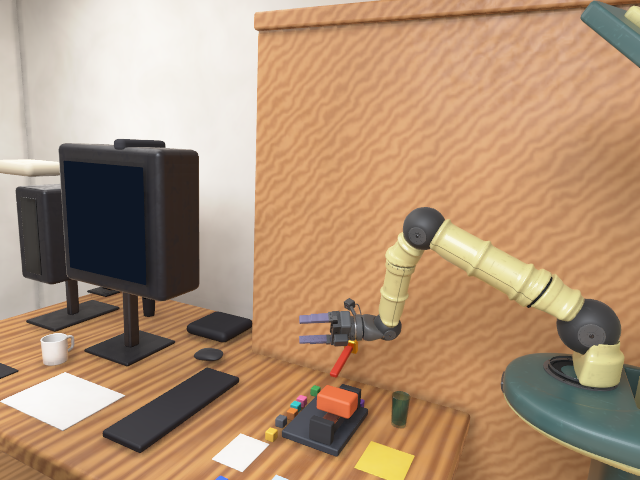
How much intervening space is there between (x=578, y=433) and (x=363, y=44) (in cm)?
121.2

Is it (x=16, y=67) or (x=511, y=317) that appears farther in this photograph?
(x=16, y=67)

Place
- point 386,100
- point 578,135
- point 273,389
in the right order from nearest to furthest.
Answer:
point 578,135 → point 386,100 → point 273,389

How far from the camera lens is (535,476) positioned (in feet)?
4.755

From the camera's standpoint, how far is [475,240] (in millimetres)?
1004

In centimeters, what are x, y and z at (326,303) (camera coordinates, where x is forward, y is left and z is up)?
(168.5, -2.4, -23.2)

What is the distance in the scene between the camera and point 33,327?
200.9cm

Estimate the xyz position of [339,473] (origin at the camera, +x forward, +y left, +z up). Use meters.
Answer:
(1.204, -0.051, -0.609)

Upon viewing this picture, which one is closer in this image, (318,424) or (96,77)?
(318,424)

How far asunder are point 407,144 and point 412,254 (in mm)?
524

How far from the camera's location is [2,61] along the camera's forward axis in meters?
2.817

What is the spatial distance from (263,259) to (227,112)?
899 mm

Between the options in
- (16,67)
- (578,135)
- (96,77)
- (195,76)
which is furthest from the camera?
(16,67)

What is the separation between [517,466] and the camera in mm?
1469

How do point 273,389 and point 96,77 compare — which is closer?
point 273,389

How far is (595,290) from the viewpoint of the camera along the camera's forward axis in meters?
1.293

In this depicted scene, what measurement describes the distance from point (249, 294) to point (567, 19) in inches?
70.28

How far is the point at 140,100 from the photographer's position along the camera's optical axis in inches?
99.25

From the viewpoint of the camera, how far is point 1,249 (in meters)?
2.956

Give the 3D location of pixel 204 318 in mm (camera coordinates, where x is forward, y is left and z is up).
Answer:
(2077, 520, -353)

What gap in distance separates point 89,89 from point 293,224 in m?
1.784

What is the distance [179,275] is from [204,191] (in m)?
0.921

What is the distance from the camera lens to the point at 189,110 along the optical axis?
2.384 metres
